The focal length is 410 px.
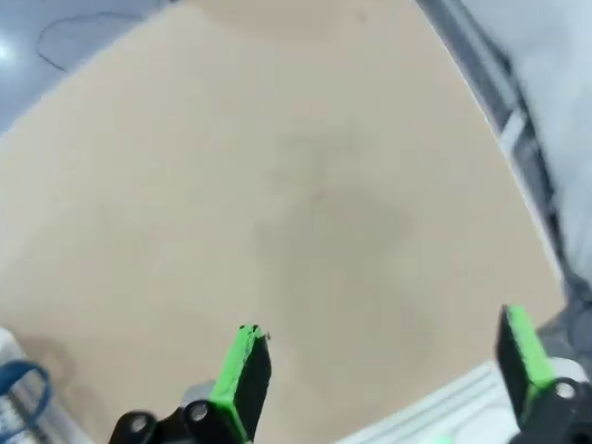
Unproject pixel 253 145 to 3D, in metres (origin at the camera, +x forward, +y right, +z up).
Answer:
(0.474, -0.050, 0.090)

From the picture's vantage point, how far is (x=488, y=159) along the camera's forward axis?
0.466m

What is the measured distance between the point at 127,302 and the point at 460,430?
0.572 m

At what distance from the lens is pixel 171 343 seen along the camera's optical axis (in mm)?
472

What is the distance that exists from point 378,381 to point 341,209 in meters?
0.214

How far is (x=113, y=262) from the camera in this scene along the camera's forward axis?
0.476m

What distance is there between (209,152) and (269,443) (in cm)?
37.0

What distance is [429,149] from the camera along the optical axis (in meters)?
0.468

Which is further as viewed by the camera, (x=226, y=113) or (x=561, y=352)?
(x=561, y=352)

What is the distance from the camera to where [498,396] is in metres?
0.595

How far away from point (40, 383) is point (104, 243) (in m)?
0.235

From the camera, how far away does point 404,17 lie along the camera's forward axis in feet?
1.554

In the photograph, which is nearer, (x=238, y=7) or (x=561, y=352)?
(x=238, y=7)

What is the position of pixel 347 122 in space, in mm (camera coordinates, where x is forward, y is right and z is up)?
(472, 61, 118)

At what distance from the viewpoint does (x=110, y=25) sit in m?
1.427

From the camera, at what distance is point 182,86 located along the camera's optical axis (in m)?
0.478

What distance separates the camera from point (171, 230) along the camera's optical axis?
0.475 m

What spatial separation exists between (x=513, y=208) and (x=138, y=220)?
46.6 cm

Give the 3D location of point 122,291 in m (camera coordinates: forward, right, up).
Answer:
(0.475, -0.217, -0.085)

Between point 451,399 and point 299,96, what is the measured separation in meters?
0.520

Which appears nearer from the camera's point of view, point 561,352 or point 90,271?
point 90,271
